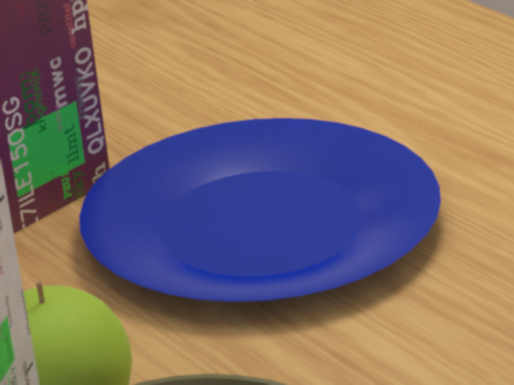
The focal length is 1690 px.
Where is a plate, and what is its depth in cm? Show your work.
Position in the image: (259, 209)
Edge pixels: (80, 218), (440, 200)
Apparent size = √((440 - 80)² + (218 - 200)²) = 360 px
True size ≈ 19.2 cm
Depth = focal length × true size / apparent size = 1690 × 19.2 / 360 = 90.1 cm
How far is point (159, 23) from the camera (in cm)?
116.4
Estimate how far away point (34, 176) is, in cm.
92.7
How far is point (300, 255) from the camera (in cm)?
88.0
